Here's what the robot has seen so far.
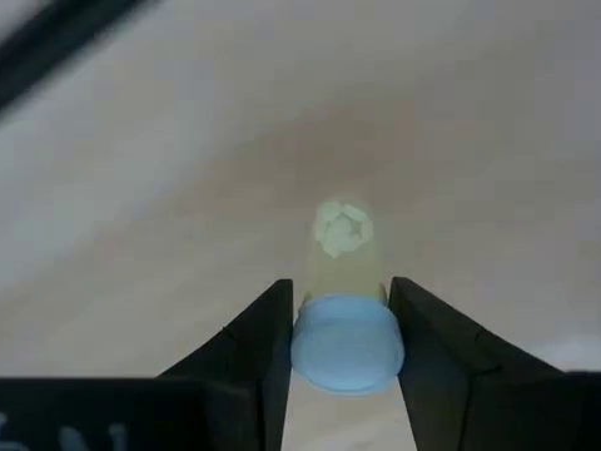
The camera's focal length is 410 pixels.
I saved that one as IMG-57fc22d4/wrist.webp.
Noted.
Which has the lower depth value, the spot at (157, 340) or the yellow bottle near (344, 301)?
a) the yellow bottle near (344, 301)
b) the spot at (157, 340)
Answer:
a)
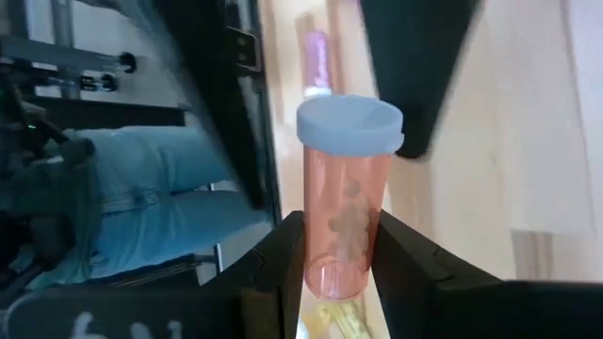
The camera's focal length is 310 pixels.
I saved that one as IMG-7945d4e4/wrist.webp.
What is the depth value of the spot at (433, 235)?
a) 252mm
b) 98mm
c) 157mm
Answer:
a)
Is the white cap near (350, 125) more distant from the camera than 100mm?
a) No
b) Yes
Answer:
a)
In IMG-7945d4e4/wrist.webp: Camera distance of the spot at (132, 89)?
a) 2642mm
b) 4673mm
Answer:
a)
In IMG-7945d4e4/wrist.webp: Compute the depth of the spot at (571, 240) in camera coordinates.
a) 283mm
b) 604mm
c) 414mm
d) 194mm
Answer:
d)
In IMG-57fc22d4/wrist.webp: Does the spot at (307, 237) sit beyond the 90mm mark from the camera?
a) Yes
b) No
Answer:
a)
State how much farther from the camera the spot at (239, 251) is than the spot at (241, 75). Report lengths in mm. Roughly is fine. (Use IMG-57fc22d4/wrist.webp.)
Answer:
26mm
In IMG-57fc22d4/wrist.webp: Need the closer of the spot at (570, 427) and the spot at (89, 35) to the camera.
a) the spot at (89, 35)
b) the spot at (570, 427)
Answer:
b)
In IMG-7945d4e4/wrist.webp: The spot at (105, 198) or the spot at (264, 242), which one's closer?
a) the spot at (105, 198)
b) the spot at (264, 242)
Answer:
b)
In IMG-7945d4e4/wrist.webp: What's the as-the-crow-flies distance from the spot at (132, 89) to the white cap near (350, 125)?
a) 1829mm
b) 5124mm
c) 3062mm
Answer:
c)
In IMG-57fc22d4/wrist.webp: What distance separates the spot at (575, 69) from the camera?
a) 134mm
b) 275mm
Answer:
a)
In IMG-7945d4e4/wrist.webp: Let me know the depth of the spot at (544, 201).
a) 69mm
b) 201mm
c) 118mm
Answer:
b)
